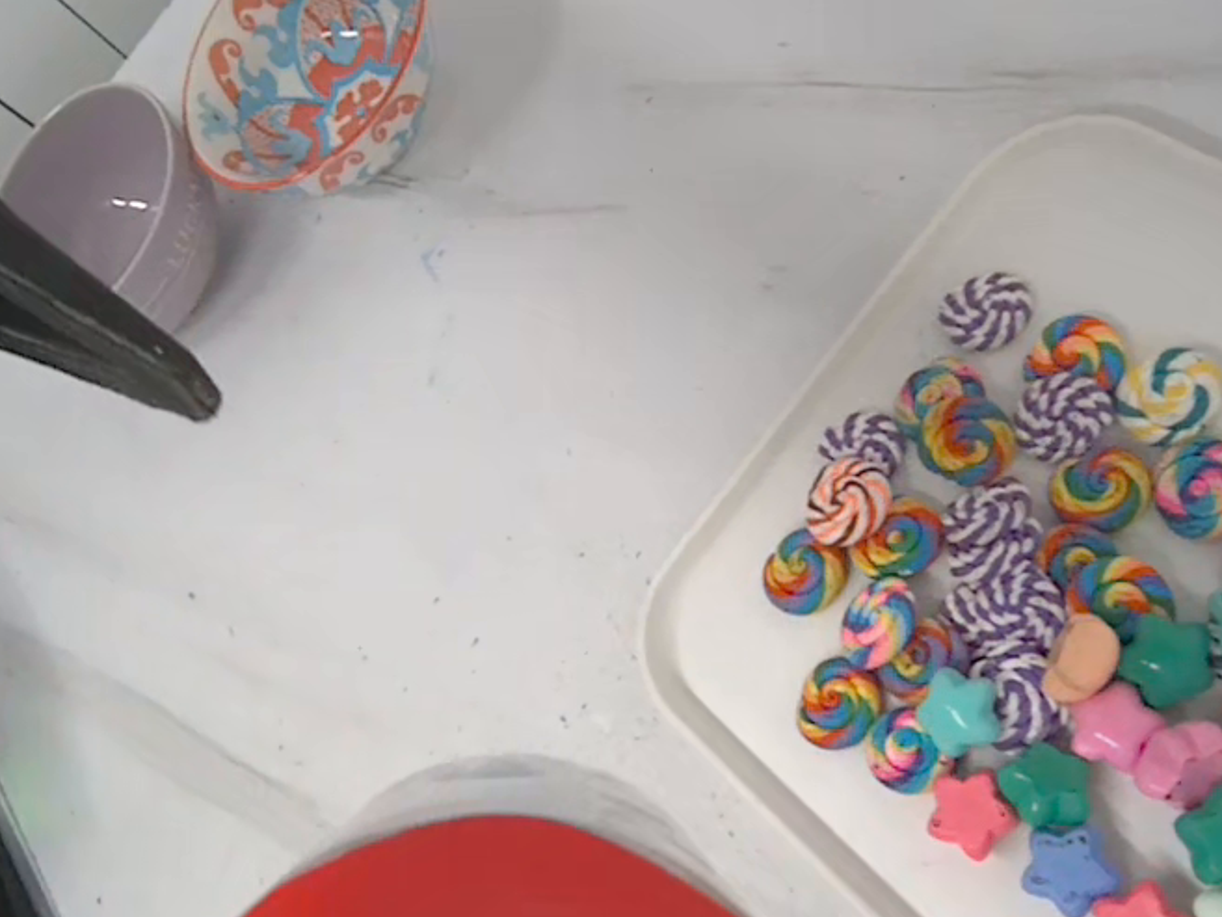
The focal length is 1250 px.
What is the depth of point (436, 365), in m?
0.503
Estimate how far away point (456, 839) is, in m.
0.102
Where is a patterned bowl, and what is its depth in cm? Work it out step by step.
Location: (313, 45)
Opposite edges: (194, 49), (426, 49)
Apparent span = 426 − 194 = 232 px
True span ≈ 10.4 cm
Distance = focal length × true span / apparent span = 1250 × 10.4 / 232 = 56.0 cm
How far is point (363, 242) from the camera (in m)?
0.541
